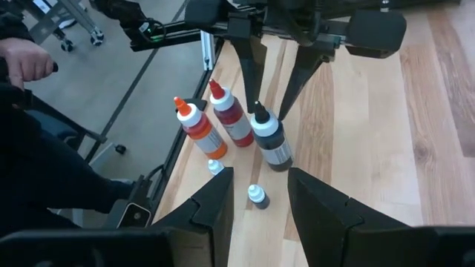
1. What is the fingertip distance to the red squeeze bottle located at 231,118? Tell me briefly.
About 20.1 centimetres from the red squeeze bottle located at 231,118.
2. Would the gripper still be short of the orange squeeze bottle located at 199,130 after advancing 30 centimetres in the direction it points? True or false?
false
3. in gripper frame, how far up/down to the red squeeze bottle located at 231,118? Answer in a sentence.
The gripper's vertical error to the red squeeze bottle located at 231,118, expressed in its own frame, is 3.2 centimetres down.
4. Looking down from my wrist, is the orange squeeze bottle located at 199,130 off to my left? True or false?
true
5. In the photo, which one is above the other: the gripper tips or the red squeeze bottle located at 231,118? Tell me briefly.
In the photo, the red squeeze bottle located at 231,118 is above the gripper tips.
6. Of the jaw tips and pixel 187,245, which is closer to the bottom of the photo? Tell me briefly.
Pixel 187,245 is nearer the bottom of the photo than the jaw tips.
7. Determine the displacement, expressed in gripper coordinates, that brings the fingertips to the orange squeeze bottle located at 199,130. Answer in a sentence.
The fingertips will meet the orange squeeze bottle located at 199,130 after a gripper-frame move of 6.0 centimetres to the left, 4.6 centimetres down and 19.3 centimetres forward.
